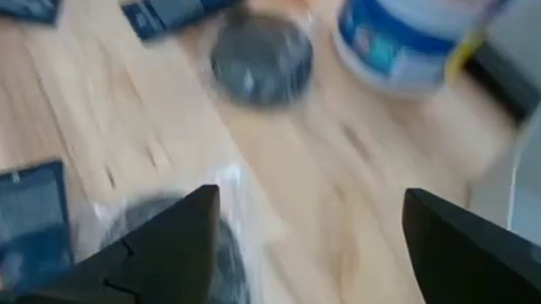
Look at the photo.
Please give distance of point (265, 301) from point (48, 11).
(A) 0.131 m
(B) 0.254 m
(B) 0.254 m
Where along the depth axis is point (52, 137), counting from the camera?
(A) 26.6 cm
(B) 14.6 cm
(A) 26.6 cm
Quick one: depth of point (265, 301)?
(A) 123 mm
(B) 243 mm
(B) 243 mm
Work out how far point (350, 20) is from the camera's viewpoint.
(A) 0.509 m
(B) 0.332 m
(B) 0.332 m
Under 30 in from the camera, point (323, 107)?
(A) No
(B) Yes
(B) Yes
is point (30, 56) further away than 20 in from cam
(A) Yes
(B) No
(B) No
